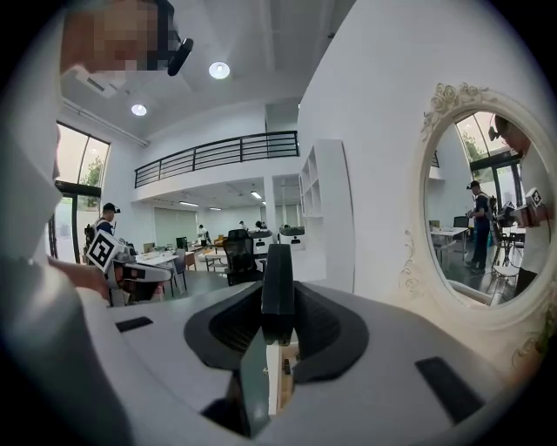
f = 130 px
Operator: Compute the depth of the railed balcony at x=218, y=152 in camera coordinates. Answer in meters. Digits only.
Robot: 3.50
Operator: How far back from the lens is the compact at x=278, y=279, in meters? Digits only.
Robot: 0.09
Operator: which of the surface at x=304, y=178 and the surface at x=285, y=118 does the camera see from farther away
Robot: surface at x=285, y=118
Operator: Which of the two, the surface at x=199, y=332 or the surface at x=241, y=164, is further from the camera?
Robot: surface at x=241, y=164
